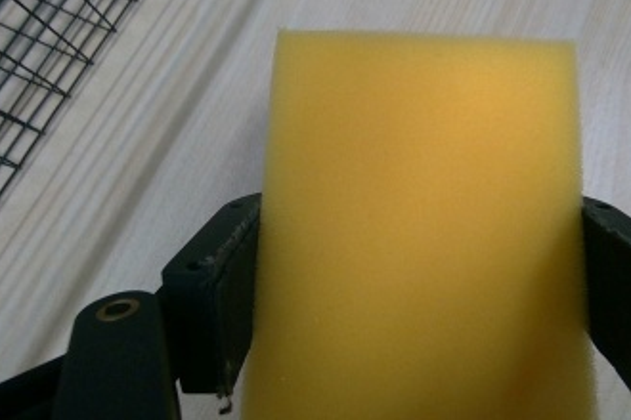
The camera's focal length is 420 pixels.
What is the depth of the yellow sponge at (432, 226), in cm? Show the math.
Actual span ~ 6.5 cm
Edges: (261, 226), (580, 226)
Span in pixels = 580 - 261 = 319 px
Depth = focal length * actual span / span in pixels = 420 * 6.5 / 319 = 8.6 cm
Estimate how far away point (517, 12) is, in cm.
14.7
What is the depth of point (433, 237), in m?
0.081
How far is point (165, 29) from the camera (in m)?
0.142
